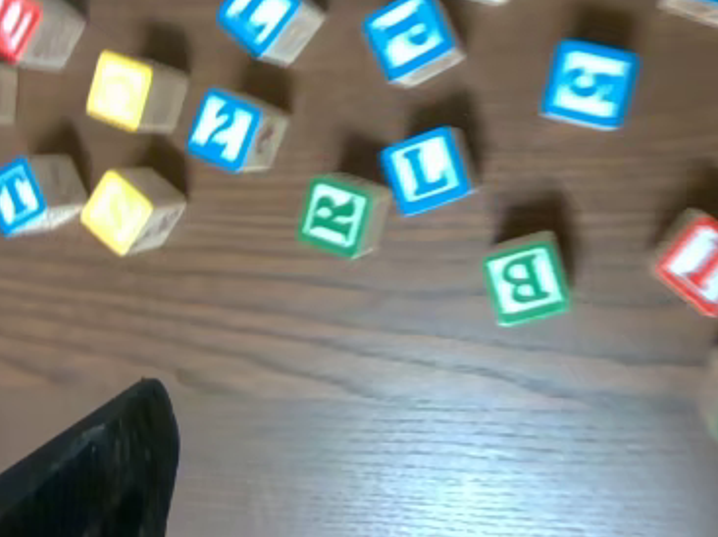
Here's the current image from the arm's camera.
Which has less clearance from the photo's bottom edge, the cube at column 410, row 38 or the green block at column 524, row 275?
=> The green block
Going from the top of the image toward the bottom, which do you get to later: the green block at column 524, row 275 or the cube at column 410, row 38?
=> The green block
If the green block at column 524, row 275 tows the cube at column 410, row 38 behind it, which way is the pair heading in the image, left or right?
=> Right
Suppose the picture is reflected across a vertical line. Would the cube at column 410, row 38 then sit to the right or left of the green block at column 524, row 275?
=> Right
